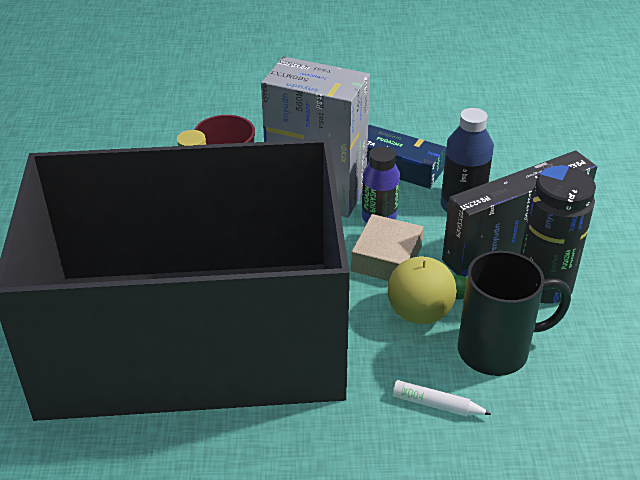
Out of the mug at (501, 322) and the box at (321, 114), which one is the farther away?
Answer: box
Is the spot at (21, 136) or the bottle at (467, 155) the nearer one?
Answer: bottle at (467, 155)
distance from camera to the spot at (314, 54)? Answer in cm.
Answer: 139.7
